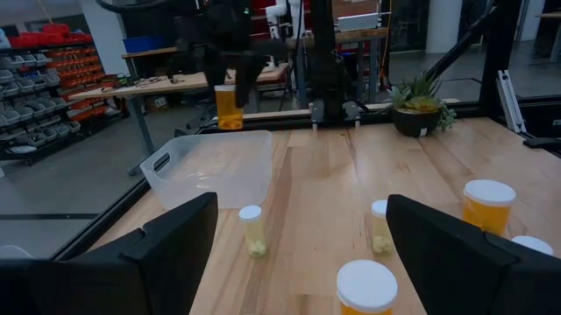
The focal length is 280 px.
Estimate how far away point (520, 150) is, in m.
0.509
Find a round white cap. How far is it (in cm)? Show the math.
Pixel: (250, 213)
Endpoints: (238, 213), (260, 213)
Size in pixels = 260 − 238 = 22 px
Real size ≈ 2.6 cm
Depth = focal length × real size / size in pixels = 280 × 2.6 / 22 = 33.1 cm
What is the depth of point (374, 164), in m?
0.523
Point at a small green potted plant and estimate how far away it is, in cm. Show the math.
Pixel: (422, 113)
Endpoints: (408, 82), (430, 132)
Size in pixels = √((430 − 408)² + (132 − 82)²) = 55 px
Real size ≈ 11.9 cm
Depth = focal length × real size / size in pixels = 280 × 11.9 / 55 = 60.6 cm
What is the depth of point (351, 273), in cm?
22.7
